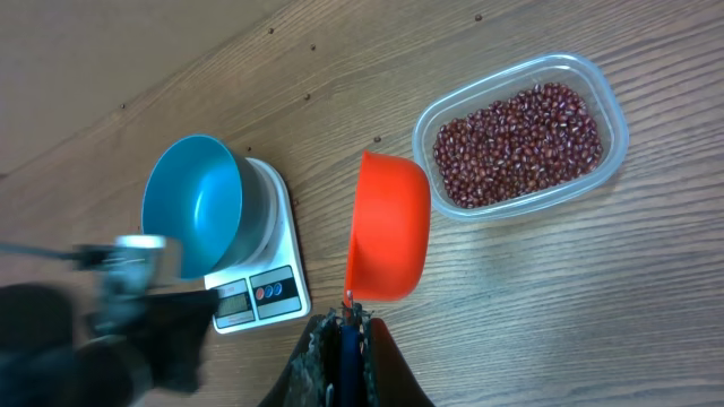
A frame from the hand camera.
What's the camera's distance to the spot at pixel column 458, row 157 (cm)? No need to be exact. Use a full sentence. In camera coordinates, the spot at pixel column 458, row 157 has a depth of 35 cm.
The spot at pixel column 225, row 195 — depth (cm)? No need to be exact. Use a full sentence. The distance between the lens and the spot at pixel column 225, row 195 is 48 cm.
For this image, determine the depth of the spot at pixel column 338, row 81. [cm] No need to be exact. Use a full sentence. The distance between the camera and the spot at pixel column 338, row 81 comes out to 47 cm.
What's the depth of the spot at pixel column 658, row 389 in this frame (cm)? No need to be exact. Use a full sentence. The depth at the spot at pixel column 658, row 389 is 29 cm.
Nearer to camera: the spot at pixel column 186, row 252, or the spot at pixel column 508, row 335? Use a full sentence. The spot at pixel column 186, row 252 and the spot at pixel column 508, row 335 differ in depth, and the closer of them is the spot at pixel column 508, row 335.
From where this photo was taken, how far away is the spot at pixel column 102, row 232 (cm)? No need to be exact. Use a full sentence. The distance from the camera to the spot at pixel column 102, row 232 is 66 cm.
How much distance lies between the spot at pixel column 102, row 232 and the spot at pixel column 338, row 81, point to point (cm)? No need to be exact. Use a full sentence. Measured in 3D, the distance from the spot at pixel column 102, row 232 to the spot at pixel column 338, row 81 is 52 cm.
